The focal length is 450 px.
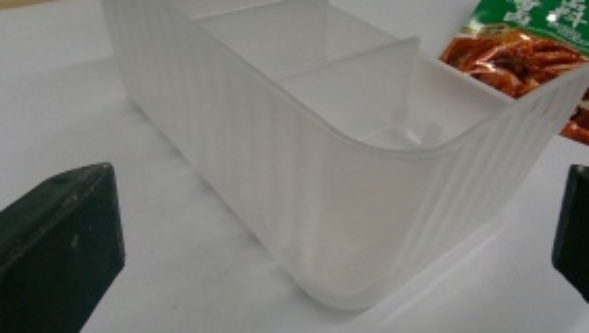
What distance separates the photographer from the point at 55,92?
0.293m

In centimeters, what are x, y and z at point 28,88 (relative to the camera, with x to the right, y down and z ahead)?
(-17.5, -5.1, 29.4)

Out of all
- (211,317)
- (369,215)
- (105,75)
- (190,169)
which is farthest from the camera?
(105,75)

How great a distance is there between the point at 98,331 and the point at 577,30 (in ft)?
1.366

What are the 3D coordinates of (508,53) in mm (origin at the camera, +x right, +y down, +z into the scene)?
(172, -91, 360)

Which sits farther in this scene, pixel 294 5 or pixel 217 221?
pixel 294 5

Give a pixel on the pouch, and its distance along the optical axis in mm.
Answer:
(571,38), 377 mm

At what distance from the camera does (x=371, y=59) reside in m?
0.240

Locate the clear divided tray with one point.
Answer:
[321, 92]

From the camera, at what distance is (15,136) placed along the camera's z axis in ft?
0.843

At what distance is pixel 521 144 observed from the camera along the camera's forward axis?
17.2 centimetres

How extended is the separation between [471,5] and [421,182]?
1.411 feet

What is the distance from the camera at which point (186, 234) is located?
212 mm

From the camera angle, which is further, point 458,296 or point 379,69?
point 379,69

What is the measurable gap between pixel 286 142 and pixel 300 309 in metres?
0.077

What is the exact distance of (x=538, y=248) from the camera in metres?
0.224

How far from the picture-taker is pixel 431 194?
13.9cm

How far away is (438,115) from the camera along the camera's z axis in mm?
263

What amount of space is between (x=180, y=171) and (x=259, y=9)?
105mm
